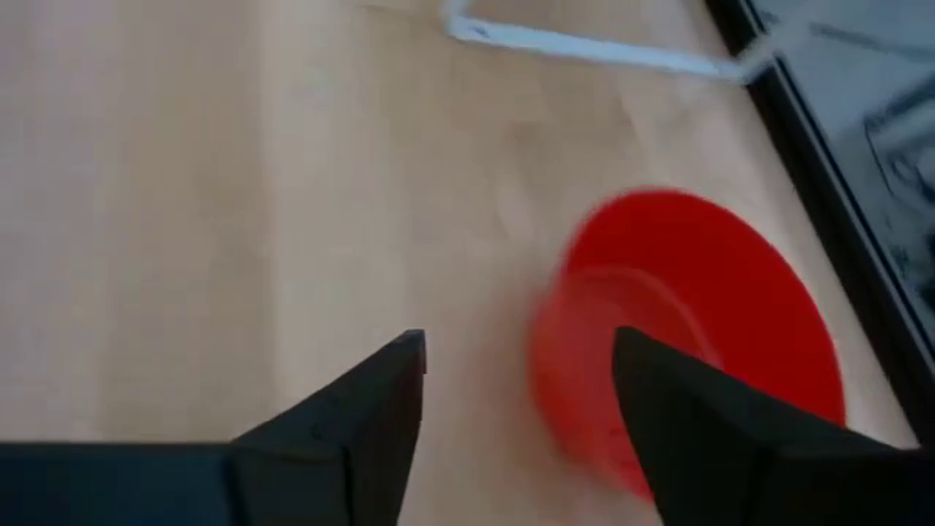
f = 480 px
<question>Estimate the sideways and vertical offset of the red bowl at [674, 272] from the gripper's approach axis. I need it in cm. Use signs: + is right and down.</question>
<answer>+8.1, +2.2</answer>
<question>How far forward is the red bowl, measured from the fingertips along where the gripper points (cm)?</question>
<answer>10.2</answer>
